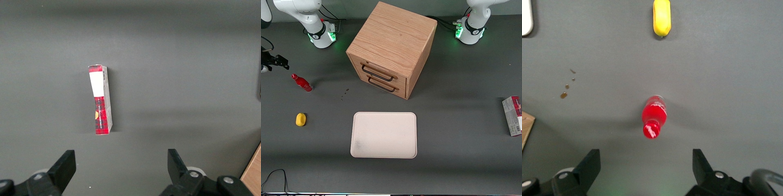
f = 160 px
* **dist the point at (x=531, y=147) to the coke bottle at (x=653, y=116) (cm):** 43.0
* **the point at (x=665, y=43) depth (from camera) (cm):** 40.3
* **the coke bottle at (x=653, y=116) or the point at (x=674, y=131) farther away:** point at (x=674, y=131)
